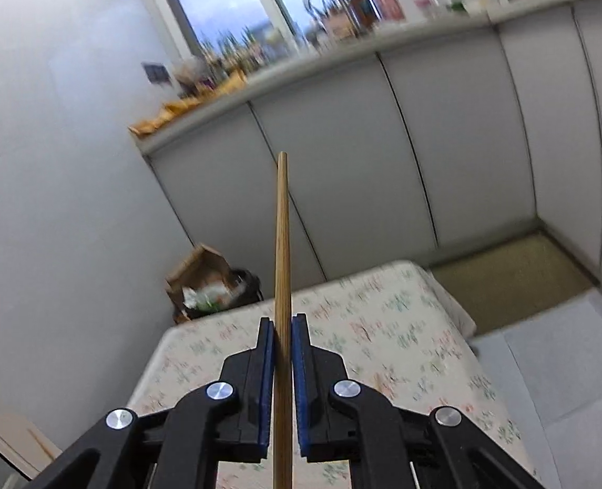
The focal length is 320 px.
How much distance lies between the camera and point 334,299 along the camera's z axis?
603mm

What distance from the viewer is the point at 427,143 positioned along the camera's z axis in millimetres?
887

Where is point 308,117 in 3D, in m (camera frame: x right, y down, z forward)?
(0.024, -0.370, 0.895)

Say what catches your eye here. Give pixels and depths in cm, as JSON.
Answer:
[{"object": "wooden chopstick", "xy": [283, 237], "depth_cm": 14.7}, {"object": "cabinet doors", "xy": [447, 132], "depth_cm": 86.3}]

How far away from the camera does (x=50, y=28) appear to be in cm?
60.2

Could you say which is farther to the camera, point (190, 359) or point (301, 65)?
point (301, 65)

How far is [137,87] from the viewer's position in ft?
3.35

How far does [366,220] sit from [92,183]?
0.82 metres

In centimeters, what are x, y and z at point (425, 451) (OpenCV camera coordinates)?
(3.1, 4.9, 6.2)

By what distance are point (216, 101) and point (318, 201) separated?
0.44m

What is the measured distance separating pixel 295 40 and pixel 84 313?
4.745ft

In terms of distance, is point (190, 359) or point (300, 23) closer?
point (190, 359)

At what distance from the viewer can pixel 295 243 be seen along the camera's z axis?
3.539 ft

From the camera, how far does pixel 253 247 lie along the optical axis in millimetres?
1102

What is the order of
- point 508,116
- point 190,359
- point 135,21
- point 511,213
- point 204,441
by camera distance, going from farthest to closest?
point 135,21 → point 511,213 → point 508,116 → point 190,359 → point 204,441

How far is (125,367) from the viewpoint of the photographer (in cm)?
67.4

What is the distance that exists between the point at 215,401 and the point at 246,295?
79.4cm

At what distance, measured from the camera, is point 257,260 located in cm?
112.1
